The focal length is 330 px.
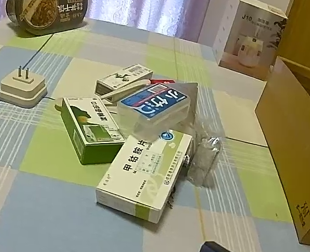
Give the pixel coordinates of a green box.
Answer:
[90, 131]

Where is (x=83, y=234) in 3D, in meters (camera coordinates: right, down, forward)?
(-0.068, 0.105, 0.303)

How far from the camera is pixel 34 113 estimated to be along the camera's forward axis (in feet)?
1.464

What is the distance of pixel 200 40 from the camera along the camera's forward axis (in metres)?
1.567

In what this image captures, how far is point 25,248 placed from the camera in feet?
0.882

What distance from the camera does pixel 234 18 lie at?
29.28 inches

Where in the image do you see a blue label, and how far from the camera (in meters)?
(154, 107), 0.385 meters

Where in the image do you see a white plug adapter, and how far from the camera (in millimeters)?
(22, 90), 442 millimeters

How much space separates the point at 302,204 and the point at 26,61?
1.655 feet

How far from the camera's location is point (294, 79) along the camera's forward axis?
0.496 metres

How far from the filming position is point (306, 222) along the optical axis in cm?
38.2

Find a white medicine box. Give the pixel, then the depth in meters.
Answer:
(143, 177), 0.344 meters

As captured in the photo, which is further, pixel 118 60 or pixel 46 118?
pixel 118 60

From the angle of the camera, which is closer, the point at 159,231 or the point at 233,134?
the point at 159,231

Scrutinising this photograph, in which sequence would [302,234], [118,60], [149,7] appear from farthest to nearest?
[149,7]
[118,60]
[302,234]

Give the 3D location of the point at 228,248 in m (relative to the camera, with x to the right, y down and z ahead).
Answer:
(0.085, 0.132, 0.343)

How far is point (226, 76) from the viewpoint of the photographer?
0.770 meters

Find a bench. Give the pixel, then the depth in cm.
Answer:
[29,201], 31.4 cm

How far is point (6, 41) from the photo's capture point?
61.2cm

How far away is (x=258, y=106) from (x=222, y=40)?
0.242m

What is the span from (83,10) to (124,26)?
0.444 feet

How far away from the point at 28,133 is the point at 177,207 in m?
0.211
